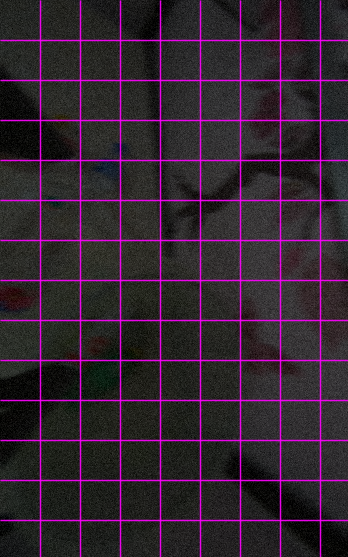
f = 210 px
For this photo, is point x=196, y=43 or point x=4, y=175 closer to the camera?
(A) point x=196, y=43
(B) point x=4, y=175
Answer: B
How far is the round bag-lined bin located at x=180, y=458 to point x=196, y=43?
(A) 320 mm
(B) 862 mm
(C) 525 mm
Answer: B
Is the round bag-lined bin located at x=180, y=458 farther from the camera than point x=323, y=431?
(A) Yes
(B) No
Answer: B
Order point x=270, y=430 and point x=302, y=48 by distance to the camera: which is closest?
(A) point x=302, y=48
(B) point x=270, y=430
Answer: A
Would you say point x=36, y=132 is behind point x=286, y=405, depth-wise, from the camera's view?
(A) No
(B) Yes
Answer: A
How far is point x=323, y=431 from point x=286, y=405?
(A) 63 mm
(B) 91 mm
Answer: A
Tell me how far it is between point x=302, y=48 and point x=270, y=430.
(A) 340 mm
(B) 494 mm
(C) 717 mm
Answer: C
